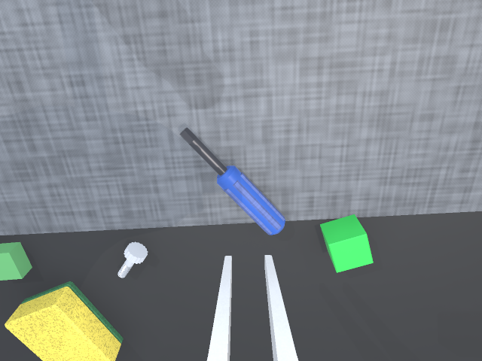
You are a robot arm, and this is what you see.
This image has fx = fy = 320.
Hey, is the hand aimed at the bolt to within about 50 millimeters?

Nope.

You're looking through the wrist camera. How would you move to aim straight at point 209,98? Give it in millimetres.

Depth aside, aligning with point 209,98 needs a move of 27 millimeters to the left and 61 millimeters up.

How far is the sponge at 64,326 beyond where the jaws currently end, along the gripper axis? Give it in millimetres.

The remaining forward travel before the fingers are even with the sponge at 64,326 is 73 millimeters.

How far left/right must the TCP travel to sit in line with the screwdriver? Give it in millimetres.

Centering the tool tip on the screwdriver calls for a sideways translation of 4 millimeters to the left.

Looking down from my wrist, is the block at 13,262 off to my left?

Yep.

